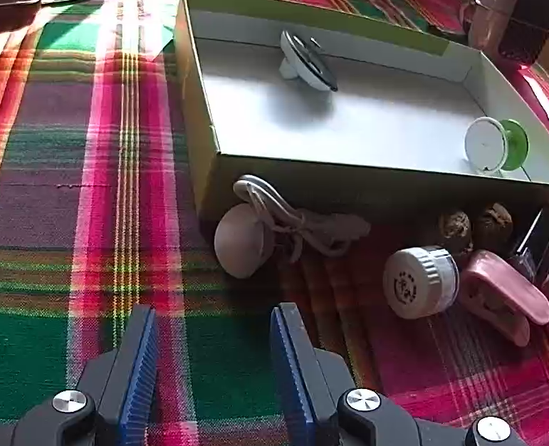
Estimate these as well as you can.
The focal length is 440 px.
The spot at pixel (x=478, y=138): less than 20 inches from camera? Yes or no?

yes

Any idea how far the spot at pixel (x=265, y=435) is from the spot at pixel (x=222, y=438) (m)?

0.014 metres

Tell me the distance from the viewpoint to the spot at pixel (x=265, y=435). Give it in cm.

12.7 centimetres

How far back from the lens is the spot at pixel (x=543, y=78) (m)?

0.479 metres

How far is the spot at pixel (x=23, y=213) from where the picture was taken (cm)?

14.8 centimetres

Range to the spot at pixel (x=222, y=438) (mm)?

123 millimetres

